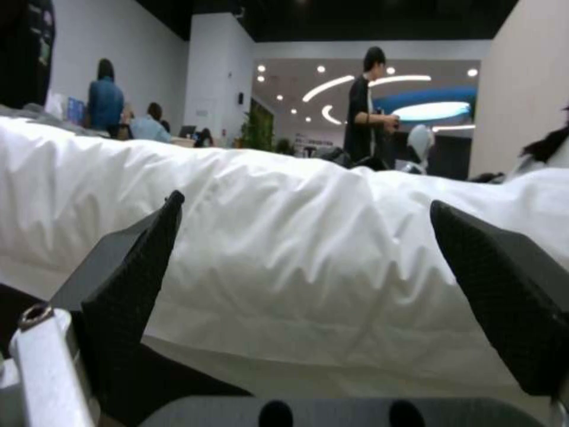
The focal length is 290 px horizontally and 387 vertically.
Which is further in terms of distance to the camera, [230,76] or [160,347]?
[230,76]

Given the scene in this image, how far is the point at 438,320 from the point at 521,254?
208 mm

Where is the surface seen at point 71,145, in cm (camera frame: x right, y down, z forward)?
(-37.1, -8.9, 48.9)

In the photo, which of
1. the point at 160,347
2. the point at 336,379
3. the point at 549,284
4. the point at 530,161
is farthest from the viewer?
the point at 530,161

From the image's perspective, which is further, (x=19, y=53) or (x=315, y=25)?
(x=315, y=25)

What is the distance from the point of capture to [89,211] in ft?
1.426

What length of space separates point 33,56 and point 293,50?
431.9 cm

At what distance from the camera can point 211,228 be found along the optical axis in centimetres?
36.7

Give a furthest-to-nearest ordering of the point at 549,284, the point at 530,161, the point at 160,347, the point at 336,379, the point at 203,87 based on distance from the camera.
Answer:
the point at 203,87, the point at 530,161, the point at 160,347, the point at 336,379, the point at 549,284

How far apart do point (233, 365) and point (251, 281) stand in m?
0.104

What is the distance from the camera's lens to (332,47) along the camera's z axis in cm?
516.8

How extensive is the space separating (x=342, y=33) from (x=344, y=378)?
216.19 inches

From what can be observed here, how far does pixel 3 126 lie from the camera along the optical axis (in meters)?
0.539

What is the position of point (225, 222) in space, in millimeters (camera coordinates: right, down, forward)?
(-78, 7, 365)

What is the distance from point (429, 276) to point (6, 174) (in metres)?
0.673

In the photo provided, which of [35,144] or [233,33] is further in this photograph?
[233,33]

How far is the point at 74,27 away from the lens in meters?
4.178

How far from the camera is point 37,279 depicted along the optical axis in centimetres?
47.0

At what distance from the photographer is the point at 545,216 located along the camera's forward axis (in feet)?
0.872

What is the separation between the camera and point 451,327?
26.6 centimetres

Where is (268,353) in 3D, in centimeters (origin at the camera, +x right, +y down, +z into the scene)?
(-2.3, 12.2, 33.8)

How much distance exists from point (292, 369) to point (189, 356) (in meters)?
0.170

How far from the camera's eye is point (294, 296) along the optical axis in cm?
31.6
